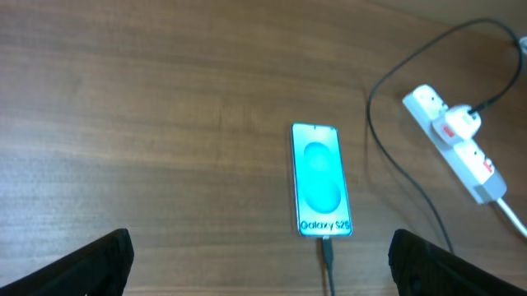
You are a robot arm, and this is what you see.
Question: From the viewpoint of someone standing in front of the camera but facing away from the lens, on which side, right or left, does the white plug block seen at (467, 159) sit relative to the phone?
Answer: Right.

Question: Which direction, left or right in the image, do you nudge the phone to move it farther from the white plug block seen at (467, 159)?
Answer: Left.

